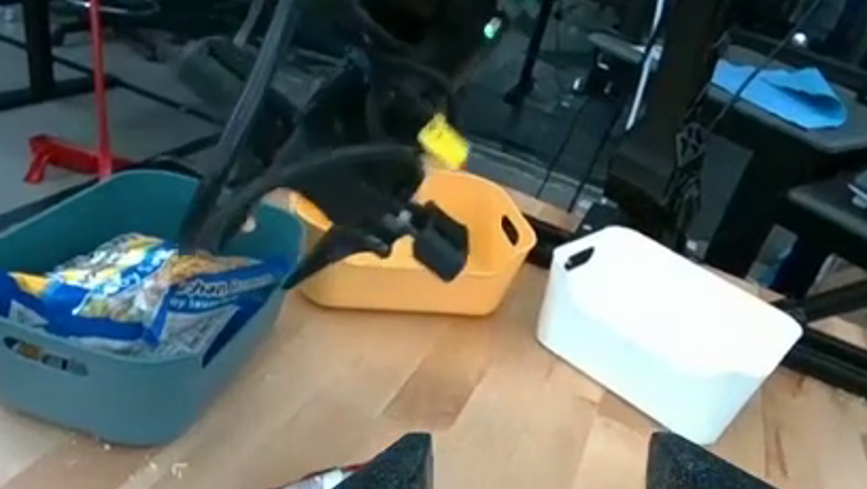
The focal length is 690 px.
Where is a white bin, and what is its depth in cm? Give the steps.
Pixel: (670, 332)
Endpoints: (552, 260), (757, 390)
Span in pixels = sqrt((757 - 552)^2 + (390 - 260)^2) = 243 px
Actual span: about 19.4 cm
Depth = focal length * actual span / span in pixels = 690 * 19.4 / 243 = 55.1 cm
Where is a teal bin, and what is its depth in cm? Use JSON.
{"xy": [66, 364], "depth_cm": 36.8}
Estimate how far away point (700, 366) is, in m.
0.529
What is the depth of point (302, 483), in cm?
37.8
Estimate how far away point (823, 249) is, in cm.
103.7
